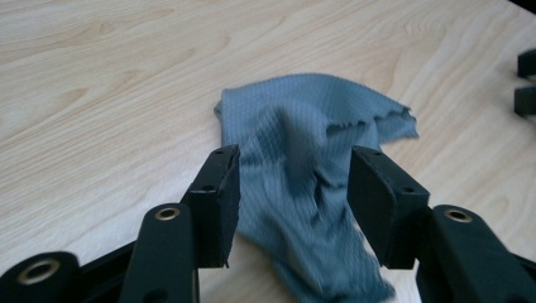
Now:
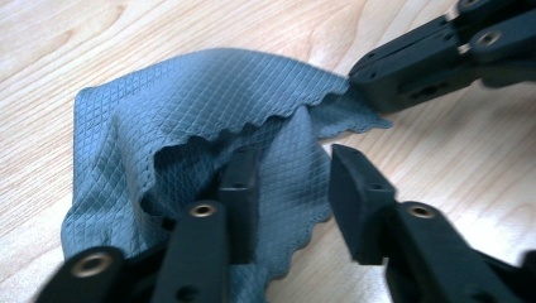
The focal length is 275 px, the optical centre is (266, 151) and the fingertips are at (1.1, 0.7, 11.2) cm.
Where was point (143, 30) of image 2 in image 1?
[246, 56]
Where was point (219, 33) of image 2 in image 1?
[300, 66]
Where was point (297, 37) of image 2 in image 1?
[354, 76]
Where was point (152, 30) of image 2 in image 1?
[252, 57]
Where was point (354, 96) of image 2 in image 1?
[403, 116]
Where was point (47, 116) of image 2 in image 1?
[185, 105]
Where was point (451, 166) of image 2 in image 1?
[460, 168]
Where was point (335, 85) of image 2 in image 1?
[394, 107]
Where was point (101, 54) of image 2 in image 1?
[218, 69]
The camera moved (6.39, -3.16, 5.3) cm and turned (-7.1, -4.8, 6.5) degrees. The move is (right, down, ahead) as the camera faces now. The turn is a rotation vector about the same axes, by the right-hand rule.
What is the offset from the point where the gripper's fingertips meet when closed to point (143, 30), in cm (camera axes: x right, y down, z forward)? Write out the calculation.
Match in image 1: (246, 56)
Lens distortion: small
Without the rotation = (246, 56) rotated by (7.1, 4.8, -6.5) degrees = (255, 18)
Shift in x = 255 − 143 = 112 px
Pixels from centre = 255 − 266 = -11 px
Depth = (focal length × move right − pixels from centre × move ahead) ÷ shift = (275 × 6.39 − (-11) × 5.3) ÷ 112 = (1757.25 − (-58.3)) ÷ 112 = 1815.55 ÷ 112 = 16.2 cm
Right of the camera = (x − centre x) × depth ÷ focal length = (143 − 266) × 16.2 ÷ 275 = -7.2 cm
Down from the camera = (y − centre y) × depth ÷ focal length = (30 − 151) × 16.2 ÷ 275 = -7.1 cm
From the fingertips = (right, down, depth) − fingertips = (-7.2, -7.1, 16.2) − (1.1, 0.7, 11.2) = (-8.3, -7.8, 5.0) cm
Between the fingers? no
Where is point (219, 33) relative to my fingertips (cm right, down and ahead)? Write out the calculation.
Match in image 1: (300, 66)
Lens distortion: small
Without the rotation = (300, 66) rotated by (7.1, 4.8, -6.5) degrees = (313, 21)
Shift in x = 313 − 219 = 94 px
Pixels from centre = 313 − 266 = 47 px
Depth = (focal length × move right − pixels from centre × move ahead) ÷ shift = (275 × 6.39 − 47 × 5.3) ÷ 94 = (1757.25 − 249.1) ÷ 94 = 1508.15 ÷ 94 = 16.0 cm
Right of the camera = (x − centre x) × depth ÷ focal length = (219 − 266) × 16.0 ÷ 275 = -2.7 cm
Down from the camera = (y − centre y) × depth ÷ focal length = (33 − 151) × 16.0 ÷ 275 = -6.9 cm
From the fingertips = (right, down, depth) − fingertips = (-2.7, -6.9, 16.0) − (1.1, 0.7, 11.2) = (-3.8, -7.6, 4.8) cm
Between the fingers? no
